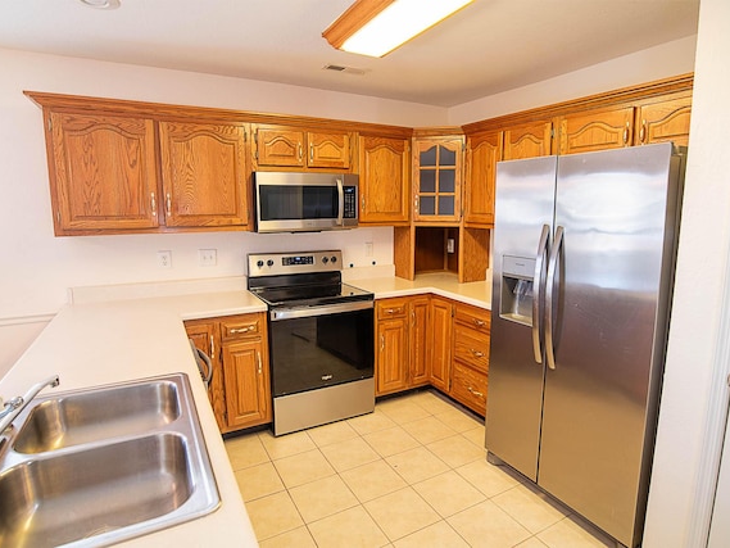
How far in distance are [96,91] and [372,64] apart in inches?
66.7

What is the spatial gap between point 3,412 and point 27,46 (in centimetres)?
234

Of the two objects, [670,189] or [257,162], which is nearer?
[670,189]

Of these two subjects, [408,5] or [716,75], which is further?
[408,5]

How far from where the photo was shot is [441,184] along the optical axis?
3.46 metres

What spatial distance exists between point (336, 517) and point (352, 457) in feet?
1.71

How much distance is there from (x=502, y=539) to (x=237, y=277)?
90.8 inches

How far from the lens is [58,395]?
1.46 metres

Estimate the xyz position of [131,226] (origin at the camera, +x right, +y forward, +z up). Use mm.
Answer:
(-1384, 2679, 282)

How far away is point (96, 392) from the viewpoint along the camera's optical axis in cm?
150

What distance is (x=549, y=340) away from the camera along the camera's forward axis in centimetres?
205

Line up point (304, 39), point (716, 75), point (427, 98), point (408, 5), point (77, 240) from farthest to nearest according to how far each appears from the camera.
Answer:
point (427, 98)
point (77, 240)
point (304, 39)
point (408, 5)
point (716, 75)

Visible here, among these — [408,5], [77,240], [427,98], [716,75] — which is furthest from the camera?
[427,98]

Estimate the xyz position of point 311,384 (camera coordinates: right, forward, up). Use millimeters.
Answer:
(-359, 2980, -741)

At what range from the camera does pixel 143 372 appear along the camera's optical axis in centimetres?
166

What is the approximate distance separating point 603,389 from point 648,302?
0.44 m

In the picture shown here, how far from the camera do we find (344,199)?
3137 millimetres

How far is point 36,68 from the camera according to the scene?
8.59 ft

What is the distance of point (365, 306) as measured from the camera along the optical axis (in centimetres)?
308

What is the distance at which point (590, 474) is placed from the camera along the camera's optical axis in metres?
1.97

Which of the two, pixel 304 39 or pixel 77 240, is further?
pixel 77 240

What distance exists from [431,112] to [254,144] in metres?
1.75

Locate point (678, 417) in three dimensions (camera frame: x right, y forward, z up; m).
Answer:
(1.21, 1.66, -0.56)
